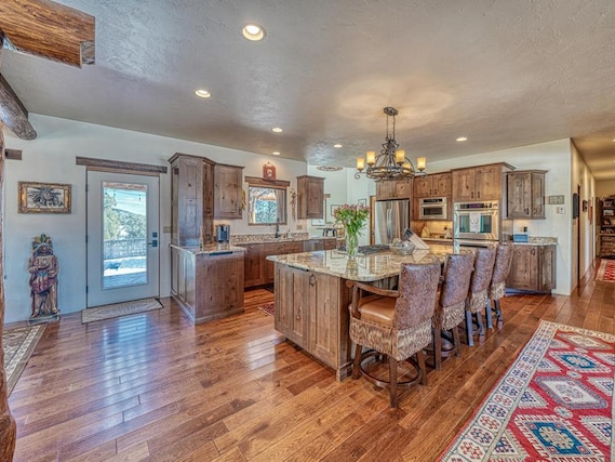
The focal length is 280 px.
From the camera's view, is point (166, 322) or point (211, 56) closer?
point (211, 56)

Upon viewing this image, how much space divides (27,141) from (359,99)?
4391 mm

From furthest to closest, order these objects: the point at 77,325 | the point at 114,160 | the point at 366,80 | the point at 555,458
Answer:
the point at 114,160
the point at 77,325
the point at 366,80
the point at 555,458

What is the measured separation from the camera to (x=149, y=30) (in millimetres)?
2116

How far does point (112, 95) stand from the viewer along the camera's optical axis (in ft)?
10.7

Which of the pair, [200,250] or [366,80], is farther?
[200,250]

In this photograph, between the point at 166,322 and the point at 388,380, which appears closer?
the point at 388,380

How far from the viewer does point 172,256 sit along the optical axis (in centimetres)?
488

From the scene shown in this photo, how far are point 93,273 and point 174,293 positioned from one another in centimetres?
116

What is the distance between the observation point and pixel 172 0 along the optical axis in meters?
1.81

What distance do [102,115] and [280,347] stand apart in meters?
3.84

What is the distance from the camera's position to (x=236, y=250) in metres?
4.08

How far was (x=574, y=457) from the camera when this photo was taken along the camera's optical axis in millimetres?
1571

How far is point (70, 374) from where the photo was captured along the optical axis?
2.51 m

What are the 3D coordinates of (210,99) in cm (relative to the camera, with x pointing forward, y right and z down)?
(330, -112, -152)

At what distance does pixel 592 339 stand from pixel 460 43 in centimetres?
344

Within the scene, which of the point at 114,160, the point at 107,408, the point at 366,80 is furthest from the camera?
the point at 114,160

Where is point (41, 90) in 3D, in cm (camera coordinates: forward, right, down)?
(319, -290, -154)

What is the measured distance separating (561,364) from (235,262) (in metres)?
3.80

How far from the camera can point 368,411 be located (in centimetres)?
201

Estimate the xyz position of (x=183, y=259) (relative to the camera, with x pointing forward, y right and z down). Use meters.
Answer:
(4.27, -1.84, 0.42)

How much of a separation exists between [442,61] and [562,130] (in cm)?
335

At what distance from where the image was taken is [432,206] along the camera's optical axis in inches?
243
